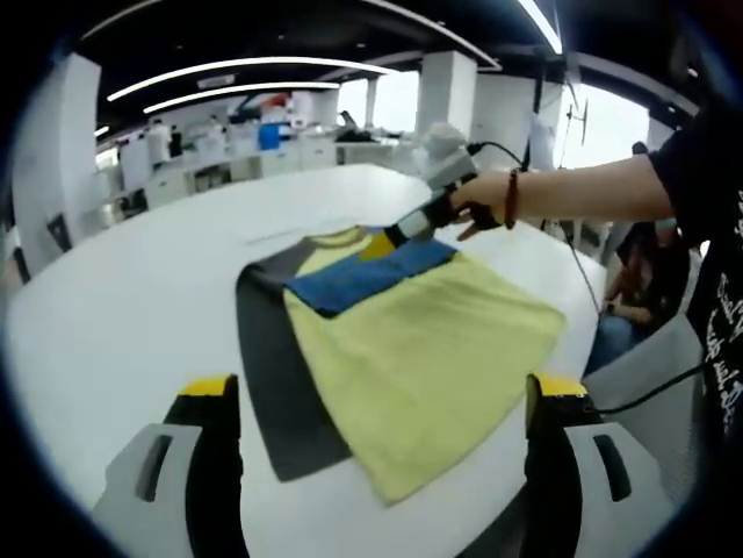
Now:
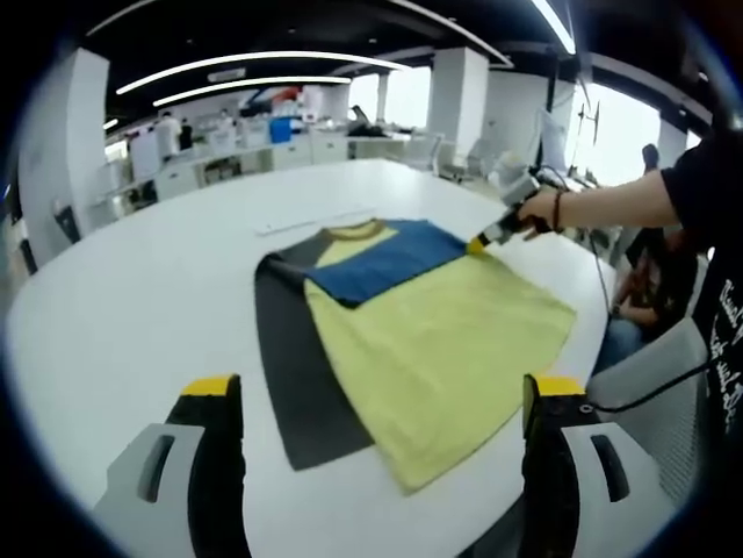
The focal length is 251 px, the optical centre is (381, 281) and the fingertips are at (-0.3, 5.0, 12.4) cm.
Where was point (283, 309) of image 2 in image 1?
[264, 320]
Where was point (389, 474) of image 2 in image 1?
[369, 487]
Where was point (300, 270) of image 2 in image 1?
[279, 280]
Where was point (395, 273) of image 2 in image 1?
[375, 281]
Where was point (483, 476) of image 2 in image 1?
[466, 487]
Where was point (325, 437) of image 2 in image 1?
[307, 449]
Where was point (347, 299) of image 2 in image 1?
[326, 309]
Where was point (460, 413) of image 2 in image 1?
[441, 424]
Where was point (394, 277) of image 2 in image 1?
[373, 285]
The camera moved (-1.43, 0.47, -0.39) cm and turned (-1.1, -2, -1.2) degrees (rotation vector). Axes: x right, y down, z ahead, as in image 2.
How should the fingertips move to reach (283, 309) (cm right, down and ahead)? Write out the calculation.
Same point in image 1: (264, 320)
Lens distortion: small
With the camera's turn undone = (264, 320) rotated by (1.1, 2, 1.2) degrees = (274, 312)
Shift in x = 274 - 283 = -9 px, too small to triangulate
Depth: about 30.4 cm
Right of the camera: about -12.5 cm
Down from the camera: about 3.7 cm
Offset = (right, down, depth) - fingertips = (-12.5, 3.7, 30.4) - (-0.3, 5.0, 12.4) = (-12.2, -1.3, 18.0) cm
Between the fingers? no
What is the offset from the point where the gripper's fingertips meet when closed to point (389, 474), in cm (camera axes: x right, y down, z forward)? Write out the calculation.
Same point in image 1: (369, 487)
Lens distortion: too large to triangulate
Depth: about 15.9 cm
Right of the camera: about 0.7 cm
Down from the camera: about 15.7 cm
Offset = (right, down, depth) - fingertips = (0.7, 15.7, 15.9) - (-0.3, 5.0, 12.4) = (1.0, 10.7, 3.5) cm
Between the fingers? no
